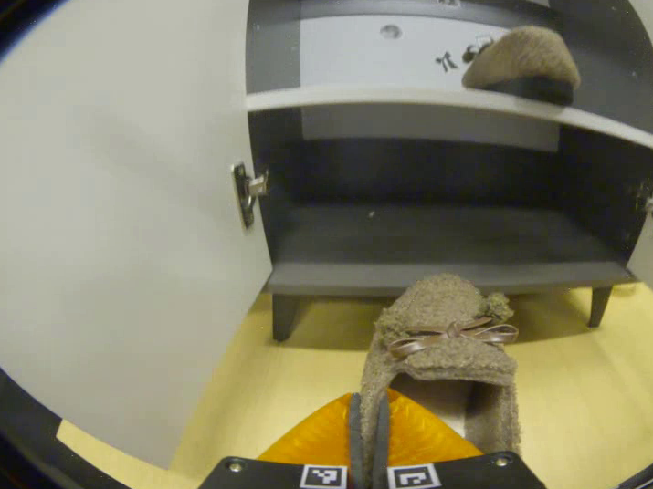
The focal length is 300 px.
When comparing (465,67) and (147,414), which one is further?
(465,67)

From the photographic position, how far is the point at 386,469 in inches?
2.51

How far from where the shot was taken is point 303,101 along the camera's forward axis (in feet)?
0.700

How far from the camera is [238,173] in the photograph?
0.220 metres

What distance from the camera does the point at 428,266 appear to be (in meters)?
0.292

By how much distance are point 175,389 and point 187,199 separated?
13.3 cm

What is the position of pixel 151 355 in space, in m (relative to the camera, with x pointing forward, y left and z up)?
(0.129, 0.098, -0.067)

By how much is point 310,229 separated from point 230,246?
0.181 metres

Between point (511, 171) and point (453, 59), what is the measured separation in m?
0.263

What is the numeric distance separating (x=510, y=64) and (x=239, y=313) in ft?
1.120

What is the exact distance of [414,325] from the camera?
14.7 centimetres

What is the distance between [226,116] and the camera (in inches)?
7.78

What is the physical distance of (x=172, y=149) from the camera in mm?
146

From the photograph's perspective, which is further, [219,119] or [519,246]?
[519,246]

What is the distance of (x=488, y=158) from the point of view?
44.8 centimetres

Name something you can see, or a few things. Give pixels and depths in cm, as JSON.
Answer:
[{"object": "small bow", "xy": [452, 333], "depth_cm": 13.2}]

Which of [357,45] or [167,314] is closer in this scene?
[167,314]

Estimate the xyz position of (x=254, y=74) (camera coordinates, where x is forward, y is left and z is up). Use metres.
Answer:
(0.261, 0.084, 0.208)
